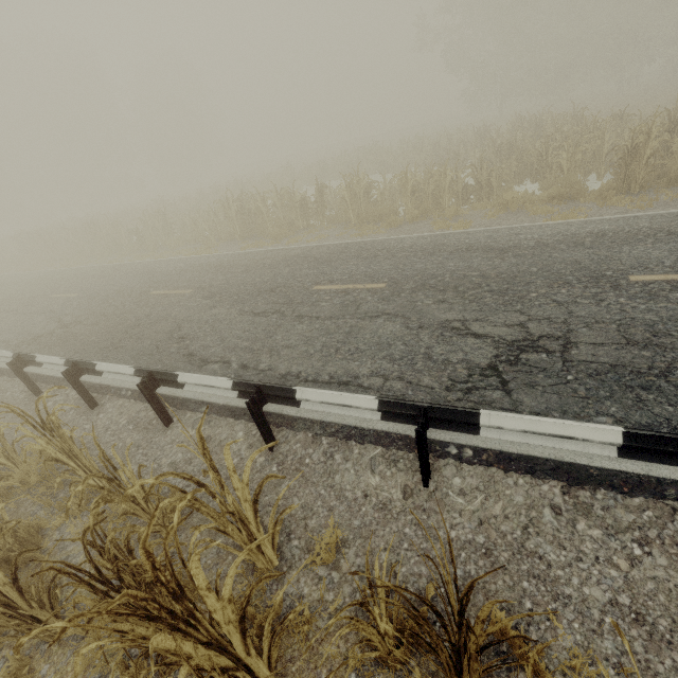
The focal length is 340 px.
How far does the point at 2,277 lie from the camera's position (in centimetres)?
2019

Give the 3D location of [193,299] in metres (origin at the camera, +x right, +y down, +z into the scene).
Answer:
(-3.95, -1.08, 9.20)

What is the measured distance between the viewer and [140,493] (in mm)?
3389

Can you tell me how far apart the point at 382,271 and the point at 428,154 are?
52.7 ft

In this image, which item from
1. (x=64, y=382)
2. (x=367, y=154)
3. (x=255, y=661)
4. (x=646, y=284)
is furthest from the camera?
(x=367, y=154)

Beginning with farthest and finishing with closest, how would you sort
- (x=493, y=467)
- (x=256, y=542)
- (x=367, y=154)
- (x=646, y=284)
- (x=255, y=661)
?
(x=367, y=154) → (x=646, y=284) → (x=493, y=467) → (x=255, y=661) → (x=256, y=542)

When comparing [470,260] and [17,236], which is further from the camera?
[17,236]

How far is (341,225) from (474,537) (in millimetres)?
12373

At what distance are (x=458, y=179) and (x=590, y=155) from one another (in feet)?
14.6

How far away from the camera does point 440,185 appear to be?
11891 millimetres

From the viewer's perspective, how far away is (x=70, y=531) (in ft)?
13.4

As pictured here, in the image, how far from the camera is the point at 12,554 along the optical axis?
358 centimetres

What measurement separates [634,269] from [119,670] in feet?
26.9

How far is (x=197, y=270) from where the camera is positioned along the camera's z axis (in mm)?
11617

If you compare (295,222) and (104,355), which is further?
(295,222)

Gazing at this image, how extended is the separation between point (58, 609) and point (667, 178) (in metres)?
14.1

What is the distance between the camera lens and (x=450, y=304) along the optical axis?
600 cm

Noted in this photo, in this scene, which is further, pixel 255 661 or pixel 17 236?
pixel 17 236

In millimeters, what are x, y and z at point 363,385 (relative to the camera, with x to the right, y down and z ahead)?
(355, 656, 4828)
